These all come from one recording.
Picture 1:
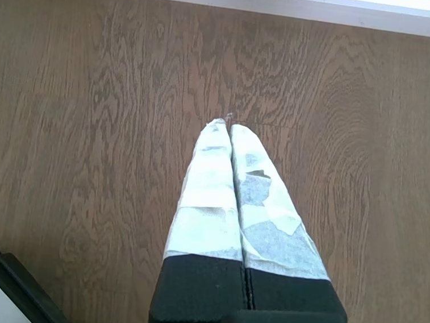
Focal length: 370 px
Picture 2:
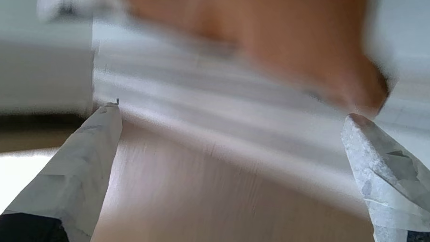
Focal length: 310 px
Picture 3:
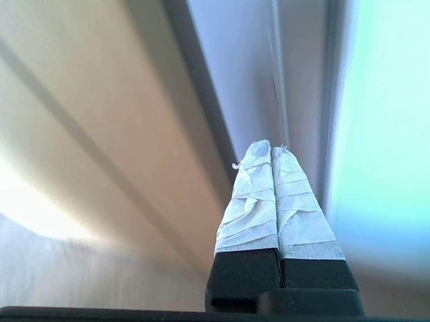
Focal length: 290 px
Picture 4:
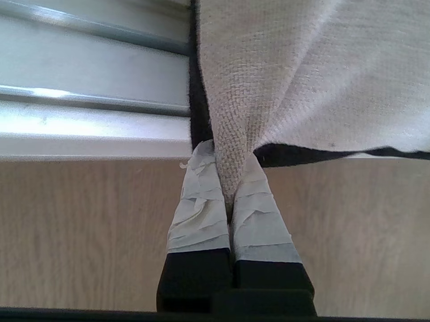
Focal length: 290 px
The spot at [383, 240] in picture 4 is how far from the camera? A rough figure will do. around 26 inches
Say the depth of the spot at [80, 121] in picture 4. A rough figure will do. around 7 inches
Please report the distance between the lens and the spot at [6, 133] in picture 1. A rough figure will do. around 25 inches
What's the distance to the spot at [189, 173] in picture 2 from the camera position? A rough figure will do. around 19 inches
